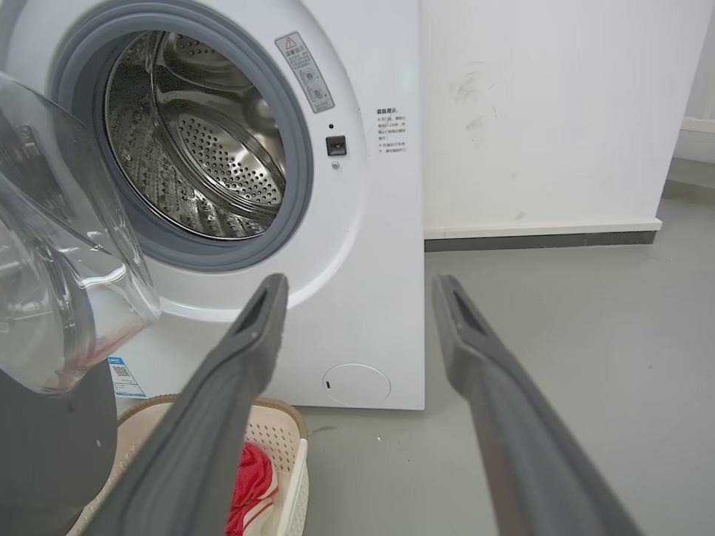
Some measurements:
<question>The surface at (409, 48) is how far from the camera?
(1) 0.350 m (2) 0.212 m (3) 0.580 m</question>
<answer>1</answer>
<question>how far away is the surface at (460, 115) from the surface at (122, 130)
(1) 6.199 m (2) 3.068 m (3) 0.752 m (4) 1.519 m</question>
<answer>3</answer>
<question>How far away from the viewer does the surface at (585, 430) sit?
(1) 0.282 m (2) 0.061 m (3) 0.607 m (4) 0.131 m</question>
<answer>3</answer>
